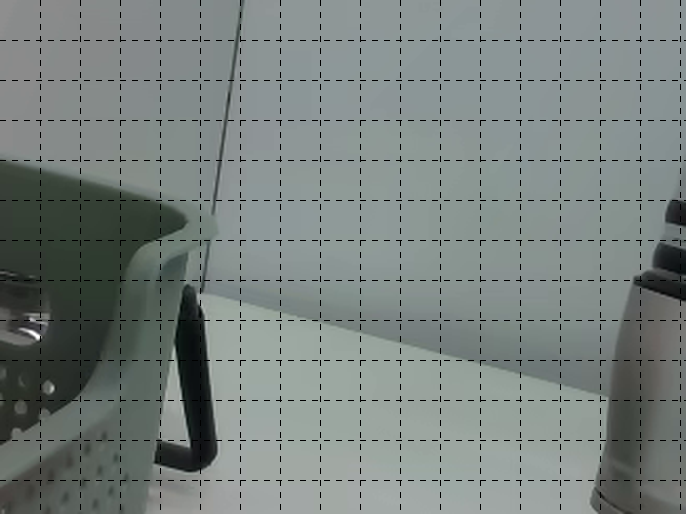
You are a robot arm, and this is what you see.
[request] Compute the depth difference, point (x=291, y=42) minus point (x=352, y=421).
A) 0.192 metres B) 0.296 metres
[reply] A)
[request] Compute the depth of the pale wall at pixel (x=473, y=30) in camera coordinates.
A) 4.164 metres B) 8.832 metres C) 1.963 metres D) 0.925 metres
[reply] D)
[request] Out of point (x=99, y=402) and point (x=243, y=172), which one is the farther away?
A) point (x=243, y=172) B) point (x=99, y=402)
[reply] A)
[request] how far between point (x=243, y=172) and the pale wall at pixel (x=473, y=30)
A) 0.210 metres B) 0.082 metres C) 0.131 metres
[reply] A)
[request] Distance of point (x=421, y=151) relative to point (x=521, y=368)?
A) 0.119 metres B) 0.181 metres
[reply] B)
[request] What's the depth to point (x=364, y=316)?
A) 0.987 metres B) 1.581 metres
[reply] A)
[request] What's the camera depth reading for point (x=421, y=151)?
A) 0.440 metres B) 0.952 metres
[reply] B)
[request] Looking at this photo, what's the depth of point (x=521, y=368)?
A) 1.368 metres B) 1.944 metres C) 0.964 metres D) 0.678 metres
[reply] C)
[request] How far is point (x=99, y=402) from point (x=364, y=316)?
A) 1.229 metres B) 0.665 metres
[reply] B)
